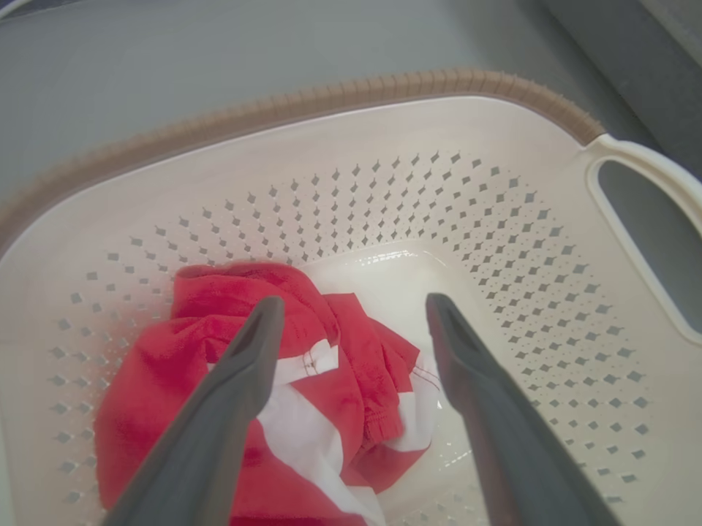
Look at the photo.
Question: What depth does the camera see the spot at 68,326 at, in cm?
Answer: From the lens, the spot at 68,326 is about 20.0 cm away.

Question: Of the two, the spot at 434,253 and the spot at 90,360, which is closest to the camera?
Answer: Of the spot at 90,360 and the spot at 434,253, the one nearer the lens is the spot at 90,360.

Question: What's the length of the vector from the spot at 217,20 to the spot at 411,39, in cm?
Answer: The distance from the spot at 217,20 to the spot at 411,39 is 22.5 cm.

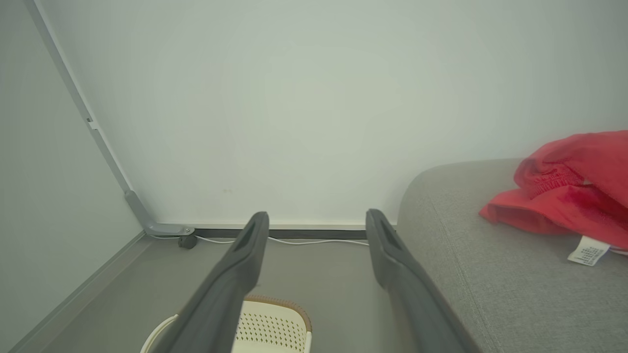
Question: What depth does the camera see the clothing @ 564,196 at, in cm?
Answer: From the lens, the clothing @ 564,196 is about 24.4 cm away.

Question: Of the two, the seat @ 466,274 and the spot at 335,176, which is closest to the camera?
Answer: Of the spot at 335,176 and the seat @ 466,274, the one nearer the lens is the seat @ 466,274.

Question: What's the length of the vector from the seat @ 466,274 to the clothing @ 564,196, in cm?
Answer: The distance from the seat @ 466,274 to the clothing @ 564,196 is 13.4 cm.

